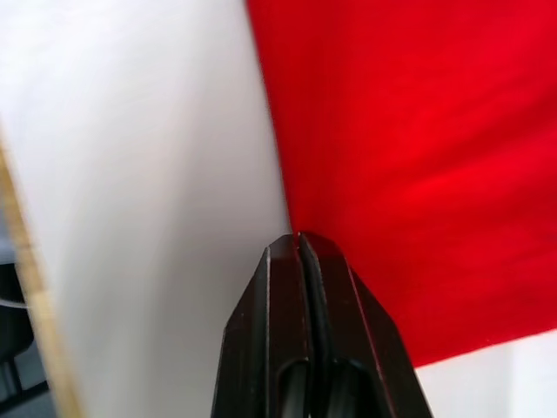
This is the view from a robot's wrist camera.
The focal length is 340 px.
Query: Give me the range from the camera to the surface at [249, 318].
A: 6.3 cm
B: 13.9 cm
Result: A
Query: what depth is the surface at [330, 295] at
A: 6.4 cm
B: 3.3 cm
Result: A
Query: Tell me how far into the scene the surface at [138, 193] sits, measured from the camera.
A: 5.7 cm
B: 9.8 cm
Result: B
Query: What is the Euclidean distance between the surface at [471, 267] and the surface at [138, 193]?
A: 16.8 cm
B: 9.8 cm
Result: B
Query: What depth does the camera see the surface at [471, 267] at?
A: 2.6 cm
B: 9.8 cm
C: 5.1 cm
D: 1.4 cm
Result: B
